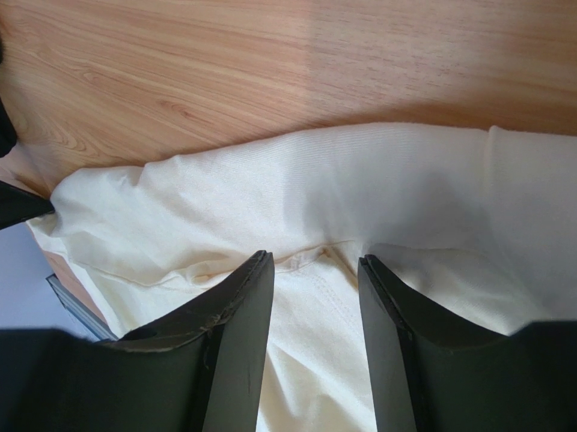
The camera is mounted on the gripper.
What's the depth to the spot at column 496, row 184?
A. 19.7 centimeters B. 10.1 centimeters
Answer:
B
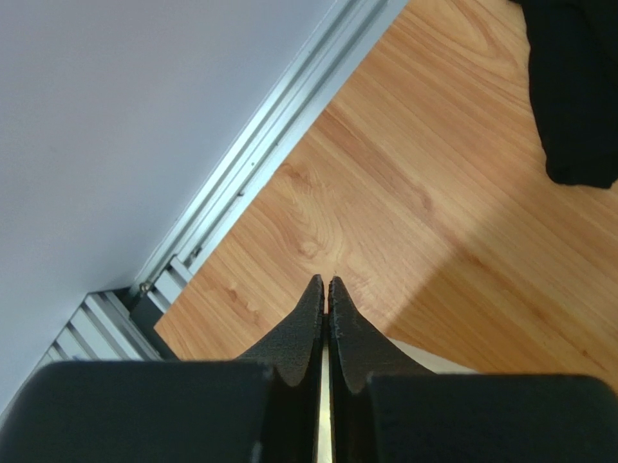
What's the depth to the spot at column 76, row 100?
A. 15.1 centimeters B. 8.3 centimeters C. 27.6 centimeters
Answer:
C
